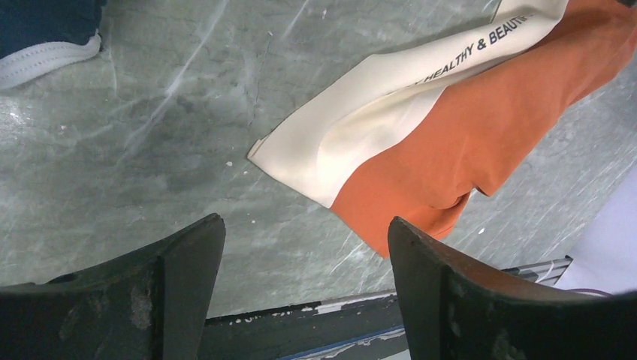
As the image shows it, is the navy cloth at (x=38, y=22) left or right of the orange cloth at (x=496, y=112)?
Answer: left
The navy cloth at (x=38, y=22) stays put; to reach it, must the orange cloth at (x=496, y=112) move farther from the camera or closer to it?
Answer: closer
